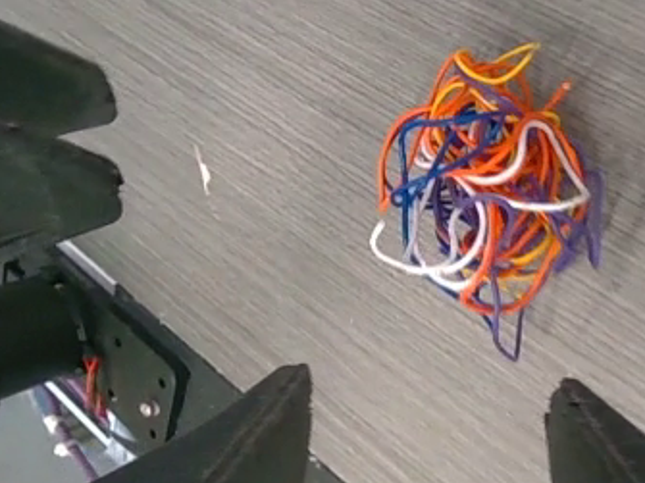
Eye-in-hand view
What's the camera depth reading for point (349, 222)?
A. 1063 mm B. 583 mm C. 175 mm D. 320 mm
D.
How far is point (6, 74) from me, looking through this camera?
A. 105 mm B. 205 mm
B.
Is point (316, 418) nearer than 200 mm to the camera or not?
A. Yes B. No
B.
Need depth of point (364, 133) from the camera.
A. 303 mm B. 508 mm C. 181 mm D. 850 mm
A.
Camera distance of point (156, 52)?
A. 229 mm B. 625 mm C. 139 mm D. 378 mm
D.
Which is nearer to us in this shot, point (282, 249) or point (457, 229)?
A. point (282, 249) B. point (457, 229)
B.
